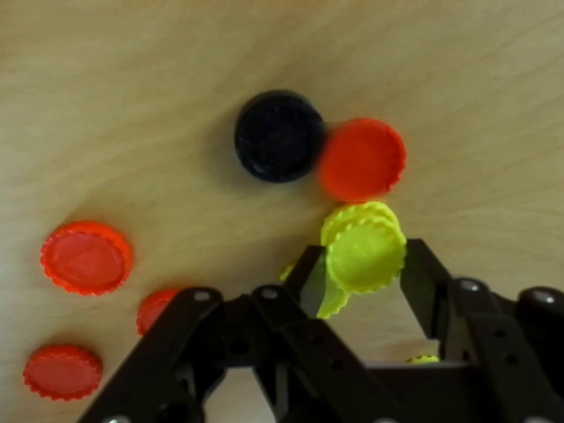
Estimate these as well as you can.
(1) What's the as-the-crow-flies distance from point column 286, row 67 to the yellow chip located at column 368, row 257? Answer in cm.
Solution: 7.6 cm
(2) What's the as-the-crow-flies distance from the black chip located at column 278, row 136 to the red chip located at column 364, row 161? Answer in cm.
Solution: 3.5 cm
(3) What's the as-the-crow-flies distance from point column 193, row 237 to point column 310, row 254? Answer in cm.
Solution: 4.9 cm
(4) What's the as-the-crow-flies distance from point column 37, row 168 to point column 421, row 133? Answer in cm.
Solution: 13.8 cm
